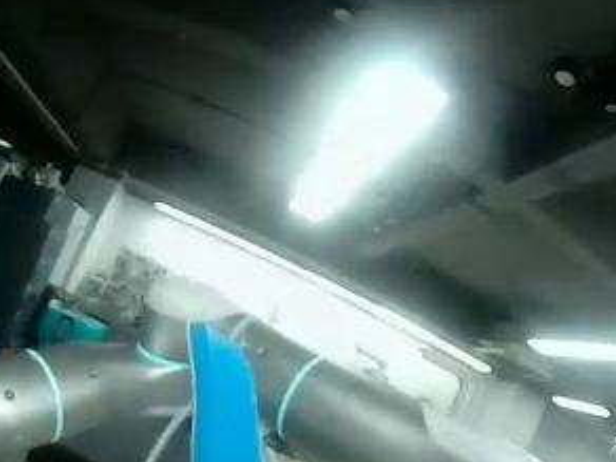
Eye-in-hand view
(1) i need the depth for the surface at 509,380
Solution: 5.77 m.
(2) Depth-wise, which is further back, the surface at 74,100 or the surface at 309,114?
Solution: The surface at 74,100.
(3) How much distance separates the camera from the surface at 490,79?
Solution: 2.51 m.
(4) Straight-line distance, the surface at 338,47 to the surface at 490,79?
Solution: 1.00 m.
